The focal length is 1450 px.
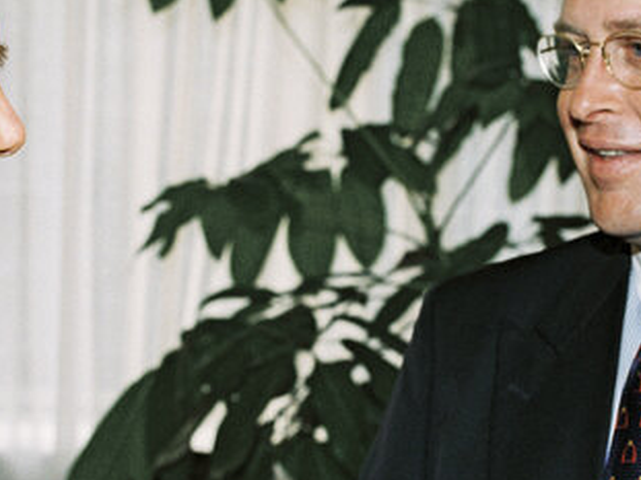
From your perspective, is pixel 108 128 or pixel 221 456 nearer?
pixel 221 456

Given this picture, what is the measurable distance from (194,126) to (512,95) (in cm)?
313

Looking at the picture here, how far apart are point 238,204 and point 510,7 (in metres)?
0.65

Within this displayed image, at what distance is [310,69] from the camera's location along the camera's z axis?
542cm

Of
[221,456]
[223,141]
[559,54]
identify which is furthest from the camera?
[223,141]

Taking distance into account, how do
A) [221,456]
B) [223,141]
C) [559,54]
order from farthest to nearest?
[223,141] > [221,456] > [559,54]

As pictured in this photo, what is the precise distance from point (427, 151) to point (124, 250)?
4.68 ft

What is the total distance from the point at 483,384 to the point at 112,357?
4006mm

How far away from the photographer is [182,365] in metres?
2.33

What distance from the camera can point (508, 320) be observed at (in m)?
1.65

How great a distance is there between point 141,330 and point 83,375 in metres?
0.29

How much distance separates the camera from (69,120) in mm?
5455

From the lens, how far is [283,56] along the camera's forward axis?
5431 mm

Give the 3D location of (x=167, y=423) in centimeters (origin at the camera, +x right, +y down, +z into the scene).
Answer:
(-24, 29, 227)

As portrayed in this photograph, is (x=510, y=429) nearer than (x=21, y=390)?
Yes

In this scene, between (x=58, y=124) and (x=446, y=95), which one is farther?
(x=58, y=124)

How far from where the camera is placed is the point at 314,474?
2267 mm

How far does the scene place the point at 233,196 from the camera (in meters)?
2.28

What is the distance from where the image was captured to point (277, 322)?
7.77 ft

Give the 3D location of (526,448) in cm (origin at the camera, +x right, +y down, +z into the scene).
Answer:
(22, 22, 154)

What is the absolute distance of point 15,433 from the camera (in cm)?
547

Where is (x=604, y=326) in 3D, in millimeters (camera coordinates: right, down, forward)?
(314, 96, 1592)

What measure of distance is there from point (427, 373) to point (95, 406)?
400 cm
